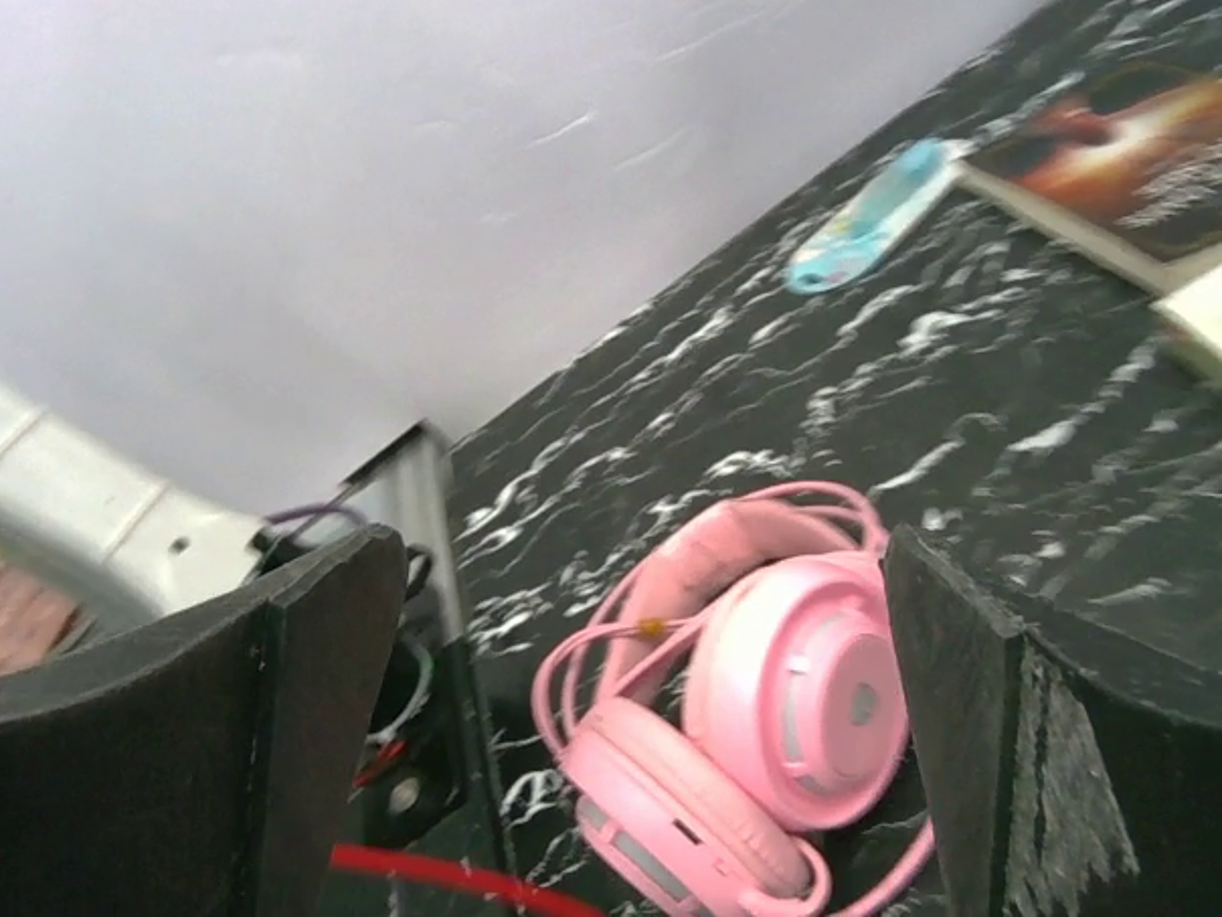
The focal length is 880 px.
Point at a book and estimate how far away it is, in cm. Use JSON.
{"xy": [1168, 167], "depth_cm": 50.7}
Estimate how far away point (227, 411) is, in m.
0.762
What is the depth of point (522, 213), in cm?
75.0
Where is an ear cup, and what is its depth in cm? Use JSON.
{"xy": [794, 693], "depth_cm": 31.4}
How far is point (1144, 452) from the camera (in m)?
0.408
